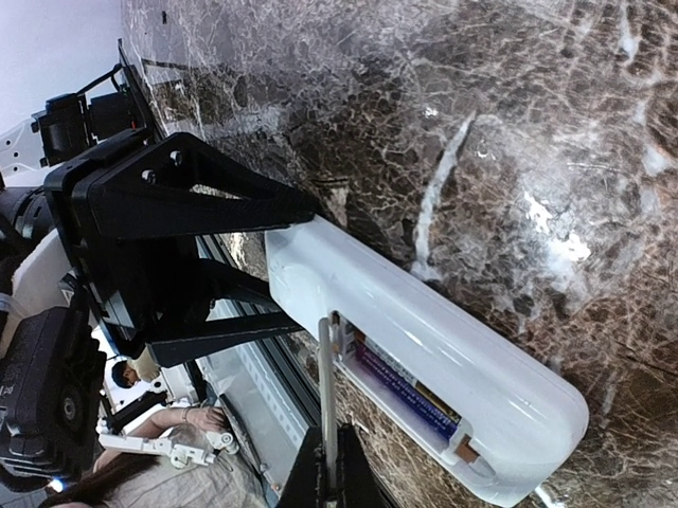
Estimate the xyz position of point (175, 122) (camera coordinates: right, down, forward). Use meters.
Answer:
(-0.134, -0.116, 0.283)

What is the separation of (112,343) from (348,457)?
135 mm

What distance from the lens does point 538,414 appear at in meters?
0.065

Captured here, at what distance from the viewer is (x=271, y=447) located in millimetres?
399

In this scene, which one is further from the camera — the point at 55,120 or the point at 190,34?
the point at 55,120

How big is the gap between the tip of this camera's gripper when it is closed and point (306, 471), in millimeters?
26

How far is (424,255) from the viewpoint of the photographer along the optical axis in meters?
0.102

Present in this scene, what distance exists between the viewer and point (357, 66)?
9.6 centimetres

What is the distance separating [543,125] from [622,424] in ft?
0.236

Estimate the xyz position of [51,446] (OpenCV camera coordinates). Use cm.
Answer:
(-7.3, 5.0, 6.7)

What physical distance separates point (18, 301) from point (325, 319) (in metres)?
0.109

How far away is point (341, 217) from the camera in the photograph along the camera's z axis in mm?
129

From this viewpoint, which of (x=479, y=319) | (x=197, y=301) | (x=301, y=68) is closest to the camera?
(x=479, y=319)

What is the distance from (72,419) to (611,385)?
0.474ft

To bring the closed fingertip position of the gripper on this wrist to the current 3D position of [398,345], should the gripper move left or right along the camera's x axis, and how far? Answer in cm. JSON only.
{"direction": "right", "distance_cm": 1.8}

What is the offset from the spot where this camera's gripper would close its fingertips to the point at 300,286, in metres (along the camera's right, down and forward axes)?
(-0.010, -0.041, 0.032)

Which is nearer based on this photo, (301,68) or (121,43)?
(301,68)

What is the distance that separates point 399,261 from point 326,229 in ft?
0.090

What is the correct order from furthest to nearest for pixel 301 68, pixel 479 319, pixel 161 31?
pixel 161 31
pixel 301 68
pixel 479 319

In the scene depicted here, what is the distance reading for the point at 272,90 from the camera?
5.45 inches

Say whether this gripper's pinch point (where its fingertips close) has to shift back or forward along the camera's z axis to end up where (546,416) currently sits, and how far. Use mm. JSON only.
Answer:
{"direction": "back", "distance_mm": 30}

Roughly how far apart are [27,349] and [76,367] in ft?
0.059

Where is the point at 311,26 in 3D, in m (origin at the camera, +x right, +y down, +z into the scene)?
(-0.006, -0.076, 0.105)

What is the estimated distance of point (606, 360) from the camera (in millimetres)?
62

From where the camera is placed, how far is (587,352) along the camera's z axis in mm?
66

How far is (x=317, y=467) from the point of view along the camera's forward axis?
7.0cm

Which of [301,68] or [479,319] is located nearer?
[479,319]
